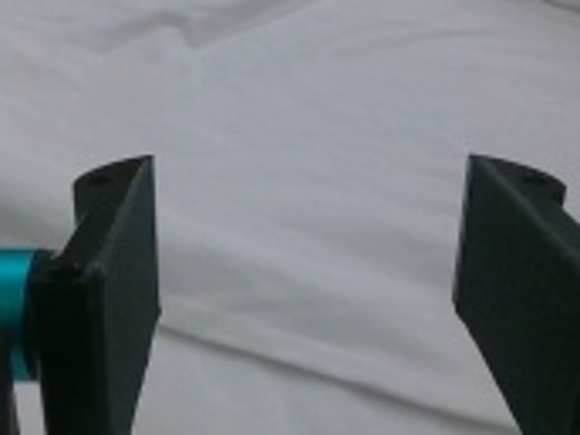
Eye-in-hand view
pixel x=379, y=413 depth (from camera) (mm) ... 207
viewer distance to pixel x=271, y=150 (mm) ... 304
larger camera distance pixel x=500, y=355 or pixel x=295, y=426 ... pixel x=295, y=426
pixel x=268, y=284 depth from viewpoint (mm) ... 239
